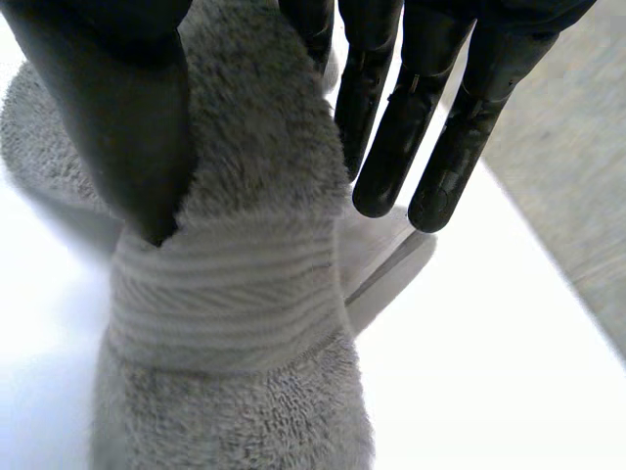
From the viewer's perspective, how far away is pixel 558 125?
59.4cm

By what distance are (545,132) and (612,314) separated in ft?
0.943

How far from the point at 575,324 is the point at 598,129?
0.288m

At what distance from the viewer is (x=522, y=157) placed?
630 mm

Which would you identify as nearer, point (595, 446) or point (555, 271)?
point (595, 446)

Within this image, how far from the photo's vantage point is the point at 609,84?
0.547 m

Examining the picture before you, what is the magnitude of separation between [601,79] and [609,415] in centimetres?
45.8

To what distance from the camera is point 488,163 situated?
2.220ft

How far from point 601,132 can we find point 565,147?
0.152 ft

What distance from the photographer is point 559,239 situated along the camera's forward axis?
0.569 m

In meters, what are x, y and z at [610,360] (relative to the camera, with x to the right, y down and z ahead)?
(0.363, 0.155, 0.460)

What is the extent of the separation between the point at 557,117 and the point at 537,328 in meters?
0.366

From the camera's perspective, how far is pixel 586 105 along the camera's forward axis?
566 millimetres

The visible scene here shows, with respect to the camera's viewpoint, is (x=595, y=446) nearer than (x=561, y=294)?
Yes

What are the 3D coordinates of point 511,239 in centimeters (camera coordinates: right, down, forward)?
(27.2, 1.0, 51.8)

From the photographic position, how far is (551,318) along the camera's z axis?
0.443 meters

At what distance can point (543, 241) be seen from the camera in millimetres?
587

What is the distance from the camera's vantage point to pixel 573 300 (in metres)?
0.506

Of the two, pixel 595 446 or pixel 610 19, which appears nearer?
pixel 595 446

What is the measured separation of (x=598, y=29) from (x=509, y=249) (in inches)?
14.72

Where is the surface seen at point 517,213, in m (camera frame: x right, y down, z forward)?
(0.319, -0.027, 0.587)
